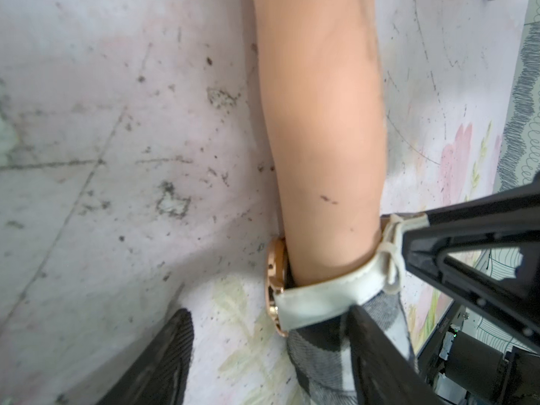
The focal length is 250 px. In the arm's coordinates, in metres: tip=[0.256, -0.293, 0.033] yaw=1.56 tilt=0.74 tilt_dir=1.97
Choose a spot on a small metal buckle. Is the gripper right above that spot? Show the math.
Small metal buckle: at (278, 264)
Where the gripper would land: (239, 295)
Offset right in the picture ≈ 0.012 m
Offset up in the picture ≈ 0.015 m
Picture right, in the arm's axes = (cos(yaw), sin(yaw)) = (cos(1.56), sin(1.56)) = (0.011, 1.000)
Picture up, in the arm's axes = (-sin(yaw), cos(yaw)) = (-1.000, 0.011)
Move = offset right · picture right + offset up · picture up = 0.012 · (0.011, 1.000) + 0.015 · (-1.000, 0.011) = (-0.015, 0.012) m
New position = tip + move = (0.256, -0.293) + (-0.015, 0.012) = (0.241, -0.281) m
Distance to move = √((-0.015)² + 0.012²) = 0.019 m
Lined up (within 0.02 m)? 0.019 < 0.02, so yes
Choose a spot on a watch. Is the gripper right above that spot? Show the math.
Watch: at (298, 306)
Where the gripper would land: (239, 295)
Offset right in the picture ≈ 0.011 m
Offset up in the picture ≈ 0.004 m
Picture right, in the arm's axes = (cos(yaw), sin(yaw)) = (cos(1.56), sin(1.56)) = (0.011, 1.000)
Picture up, in the arm's axes = (-sin(yaw), cos(yaw)) = (-1.000, 0.011)
Move = offset right · picture right + offset up · picture up = 0.011 · (0.011, 1.000) + 0.004 · (-1.000, 0.011) = (-0.004, 0.011) m
New position = tip + move = (0.256, -0.293) + (-0.004, 0.011) = (0.252, -0.282) m
Distance to move = √((-0.004)² + 0.011²) = 0.012 m
Lined up (within 0.02 m)? 0.012 < 0.02, so yes
